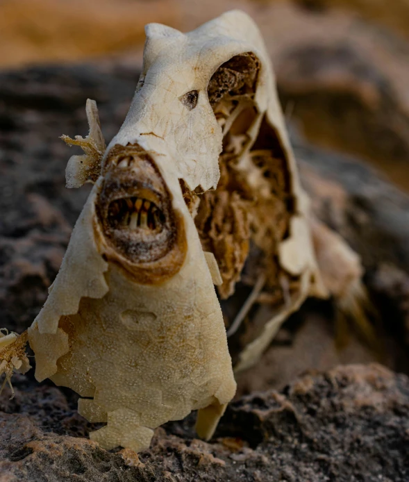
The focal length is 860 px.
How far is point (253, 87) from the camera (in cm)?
31.2
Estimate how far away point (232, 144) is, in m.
0.33
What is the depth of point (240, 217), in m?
0.34
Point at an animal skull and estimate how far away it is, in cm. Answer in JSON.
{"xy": [178, 237], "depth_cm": 24.7}
